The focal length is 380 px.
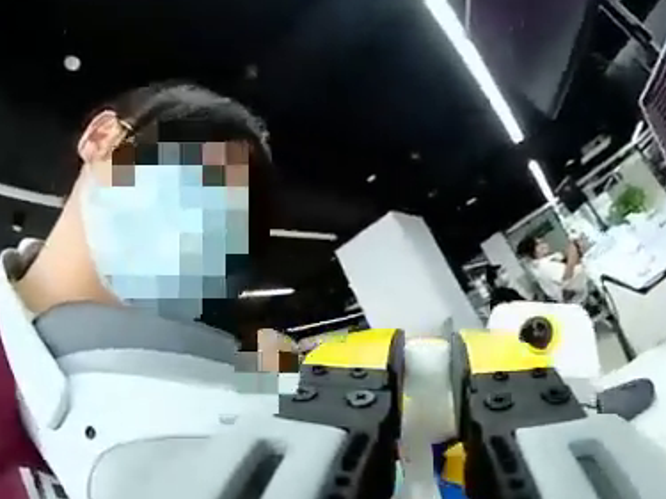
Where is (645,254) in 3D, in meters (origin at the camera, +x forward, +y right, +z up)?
(0.431, 0.470, -0.033)

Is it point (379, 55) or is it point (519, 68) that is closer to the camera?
point (519, 68)

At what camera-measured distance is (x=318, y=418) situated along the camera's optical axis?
0.245 feet

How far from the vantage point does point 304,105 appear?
296.6 cm

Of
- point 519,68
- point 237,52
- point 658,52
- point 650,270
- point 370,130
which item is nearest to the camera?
point 650,270

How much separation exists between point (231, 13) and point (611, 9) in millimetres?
2238

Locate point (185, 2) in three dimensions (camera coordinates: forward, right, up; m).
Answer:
(1.842, -1.019, 1.429)

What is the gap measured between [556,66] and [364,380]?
83.4 centimetres

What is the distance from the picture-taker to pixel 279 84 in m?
2.69

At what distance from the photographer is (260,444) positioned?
65mm

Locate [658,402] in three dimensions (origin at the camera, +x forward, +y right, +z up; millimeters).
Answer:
(253, 308, -183)

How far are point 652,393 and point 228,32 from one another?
8.780ft

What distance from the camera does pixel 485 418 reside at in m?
0.07

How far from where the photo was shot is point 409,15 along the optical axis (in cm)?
232.0

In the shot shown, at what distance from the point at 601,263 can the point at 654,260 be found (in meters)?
0.20

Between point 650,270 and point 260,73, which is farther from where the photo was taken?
point 260,73

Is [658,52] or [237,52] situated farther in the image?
[237,52]

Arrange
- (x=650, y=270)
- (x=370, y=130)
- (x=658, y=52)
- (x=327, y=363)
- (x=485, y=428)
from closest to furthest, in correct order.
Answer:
(x=485, y=428) < (x=327, y=363) < (x=650, y=270) < (x=658, y=52) < (x=370, y=130)

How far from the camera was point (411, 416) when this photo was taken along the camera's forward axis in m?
0.12

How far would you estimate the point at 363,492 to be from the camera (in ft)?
0.19

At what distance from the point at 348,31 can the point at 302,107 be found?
0.80m

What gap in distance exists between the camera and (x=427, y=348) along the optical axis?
116 mm

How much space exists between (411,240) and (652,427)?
4.30 meters
